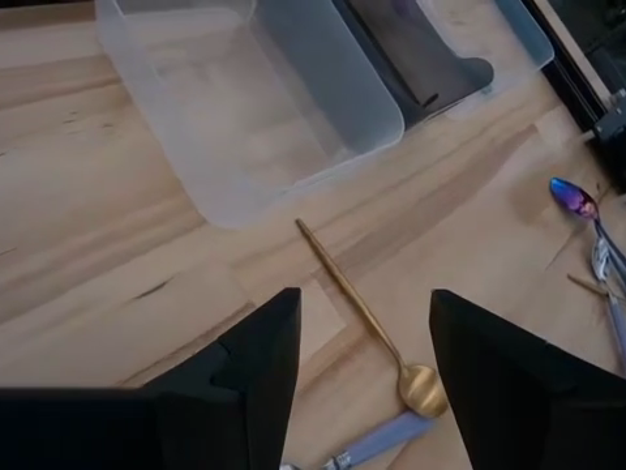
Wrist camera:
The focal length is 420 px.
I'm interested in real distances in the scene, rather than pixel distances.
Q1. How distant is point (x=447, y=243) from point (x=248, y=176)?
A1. Approximately 19.5 centimetres.

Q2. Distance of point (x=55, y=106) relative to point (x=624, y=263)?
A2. The distance is about 62.3 centimetres.

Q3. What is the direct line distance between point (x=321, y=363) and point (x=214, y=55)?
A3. The distance is about 24.9 centimetres.

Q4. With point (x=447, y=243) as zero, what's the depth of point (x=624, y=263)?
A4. By about 13.0 centimetres.

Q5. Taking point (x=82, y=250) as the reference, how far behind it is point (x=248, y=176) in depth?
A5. Depth difference is 6.9 centimetres.

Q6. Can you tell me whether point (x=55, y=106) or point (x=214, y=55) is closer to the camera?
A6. Point (x=55, y=106) is in front.

